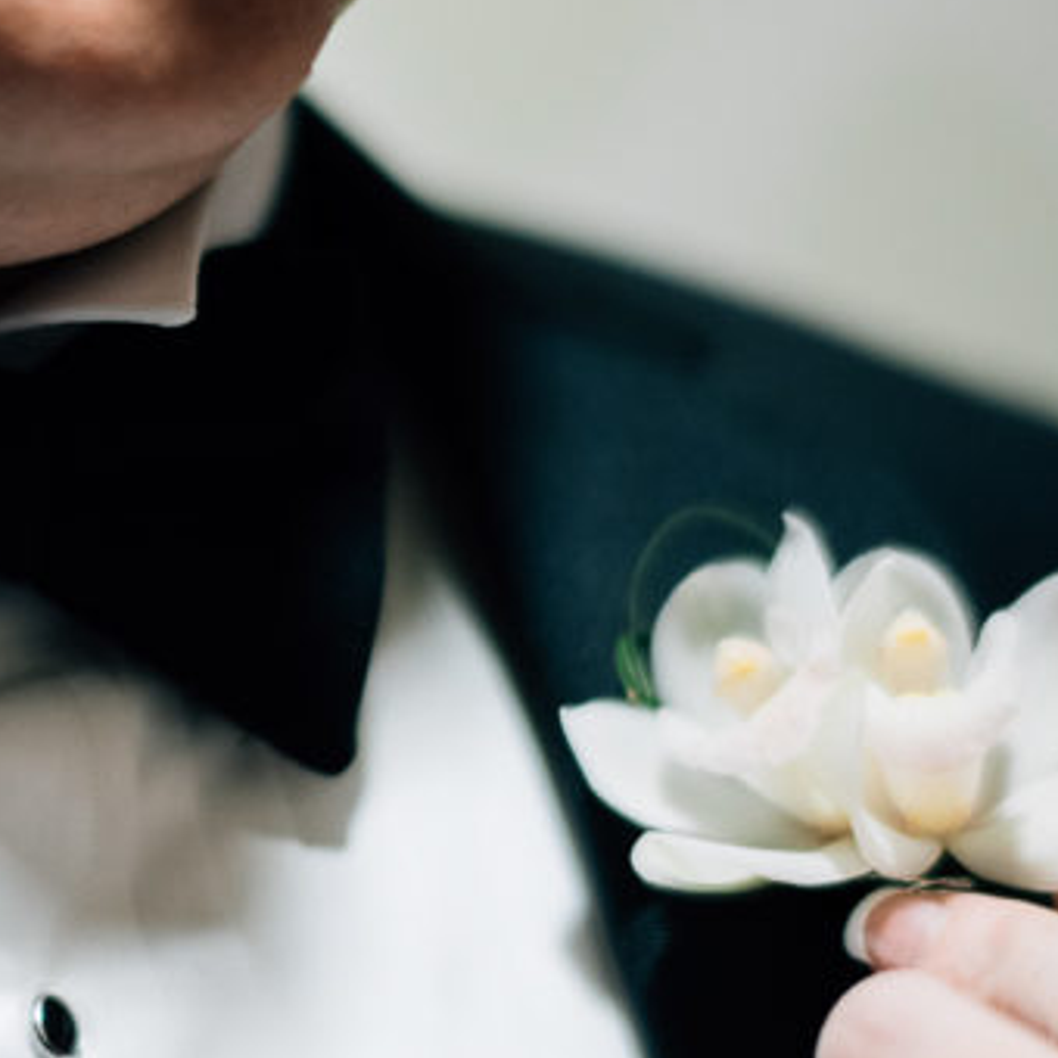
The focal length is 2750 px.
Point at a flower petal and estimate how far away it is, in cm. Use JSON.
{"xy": [667, 779], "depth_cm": 34.2}
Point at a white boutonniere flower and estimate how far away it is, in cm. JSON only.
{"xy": [879, 726], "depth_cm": 32.1}
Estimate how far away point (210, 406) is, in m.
0.364
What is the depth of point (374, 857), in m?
0.368
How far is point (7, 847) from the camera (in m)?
0.340
